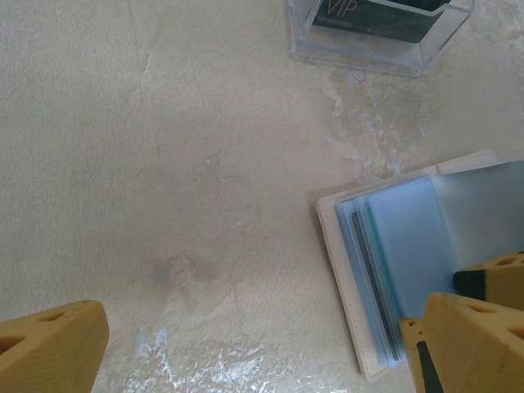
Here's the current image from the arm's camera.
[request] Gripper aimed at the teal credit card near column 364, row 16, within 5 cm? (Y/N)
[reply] N
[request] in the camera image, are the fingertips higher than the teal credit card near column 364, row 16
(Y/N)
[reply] N.
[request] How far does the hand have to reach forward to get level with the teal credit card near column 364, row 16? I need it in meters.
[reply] The teal credit card near column 364, row 16 is 0.152 m ahead.
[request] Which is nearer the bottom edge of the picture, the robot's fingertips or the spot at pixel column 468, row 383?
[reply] The spot at pixel column 468, row 383 is nearer the bottom of the picture than the robot's fingertips.
